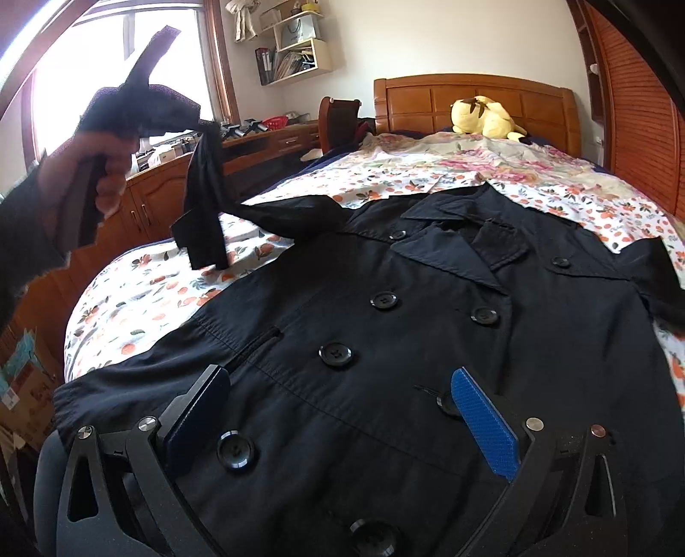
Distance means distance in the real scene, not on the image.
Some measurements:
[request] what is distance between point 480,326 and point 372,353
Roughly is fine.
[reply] 0.07 m
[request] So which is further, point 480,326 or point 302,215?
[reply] Point 302,215
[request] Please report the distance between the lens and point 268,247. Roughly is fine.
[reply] 0.31 m
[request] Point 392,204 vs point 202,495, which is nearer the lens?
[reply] Point 202,495
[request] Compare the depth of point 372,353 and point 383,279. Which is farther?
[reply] Point 383,279
